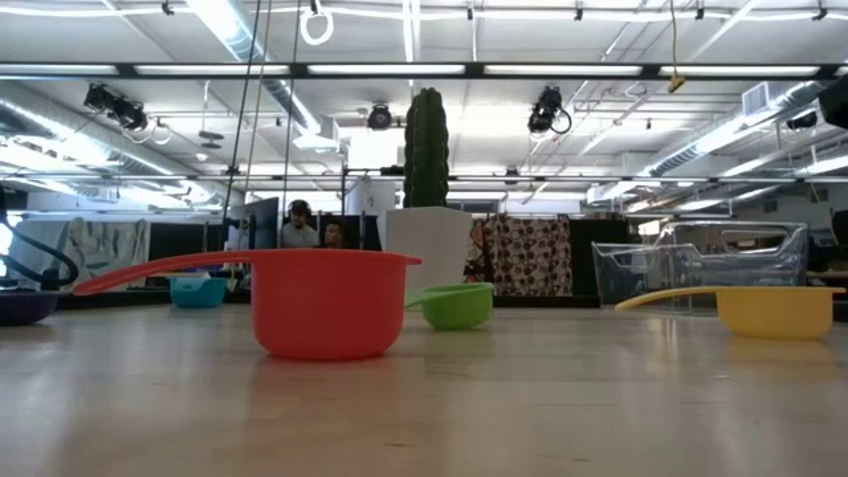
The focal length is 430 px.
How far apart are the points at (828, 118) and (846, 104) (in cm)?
0.8
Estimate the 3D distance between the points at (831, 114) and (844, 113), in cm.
0.6
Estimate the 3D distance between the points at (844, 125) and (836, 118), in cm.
0.6
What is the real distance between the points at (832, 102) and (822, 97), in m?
0.007
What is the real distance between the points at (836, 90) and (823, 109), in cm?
0.9
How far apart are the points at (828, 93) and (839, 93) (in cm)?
0.5
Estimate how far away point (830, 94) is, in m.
0.192
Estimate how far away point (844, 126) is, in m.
0.189
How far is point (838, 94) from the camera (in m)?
0.189
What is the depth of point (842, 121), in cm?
18.7
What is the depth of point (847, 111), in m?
0.183
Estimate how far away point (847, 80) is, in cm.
18.6
